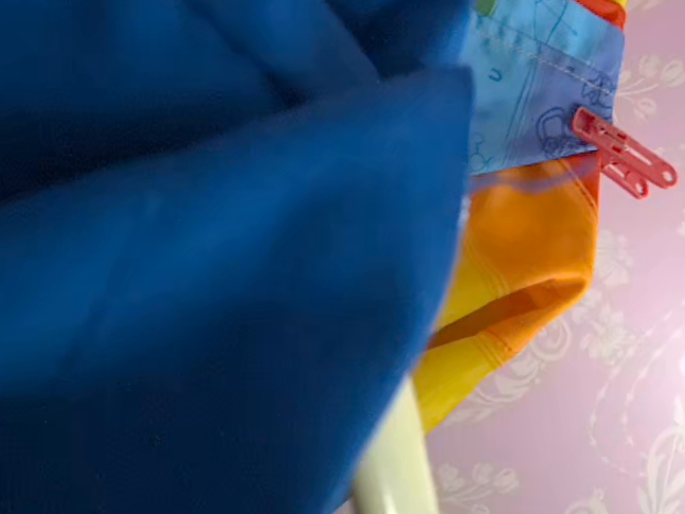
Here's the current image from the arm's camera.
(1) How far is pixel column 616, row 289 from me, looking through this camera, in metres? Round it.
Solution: 0.65 metres
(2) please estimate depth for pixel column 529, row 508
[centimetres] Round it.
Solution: 68 centimetres
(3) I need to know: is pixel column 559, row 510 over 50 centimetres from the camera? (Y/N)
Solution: Y
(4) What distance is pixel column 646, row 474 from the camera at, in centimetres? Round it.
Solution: 67 centimetres
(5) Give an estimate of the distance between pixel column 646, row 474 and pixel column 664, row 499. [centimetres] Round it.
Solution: 3 centimetres
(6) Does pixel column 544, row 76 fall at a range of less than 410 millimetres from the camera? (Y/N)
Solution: Y
